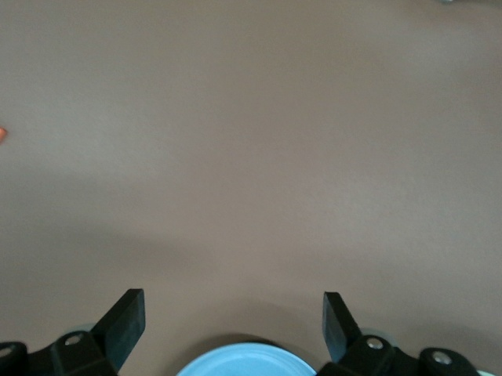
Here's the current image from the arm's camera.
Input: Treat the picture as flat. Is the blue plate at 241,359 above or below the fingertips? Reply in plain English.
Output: In the picture, the blue plate at 241,359 is below the fingertips.
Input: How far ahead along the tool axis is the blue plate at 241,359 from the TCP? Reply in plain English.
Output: The forward offset of the blue plate at 241,359 from the gripper's fingertips along the tool axis is 16.0 cm.
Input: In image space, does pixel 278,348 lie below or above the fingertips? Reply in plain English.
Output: Pixel 278,348 appears below the fingertips in the picture.
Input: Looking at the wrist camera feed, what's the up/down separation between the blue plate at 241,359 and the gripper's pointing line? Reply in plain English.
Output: Looking through the wrist camera, the vertical separation between the gripper's forward line and the blue plate at 241,359 is 14.0 cm down.
